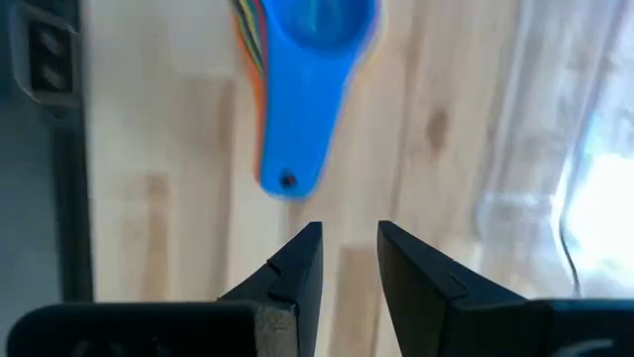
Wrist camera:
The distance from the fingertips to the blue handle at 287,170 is 7.8 cm.
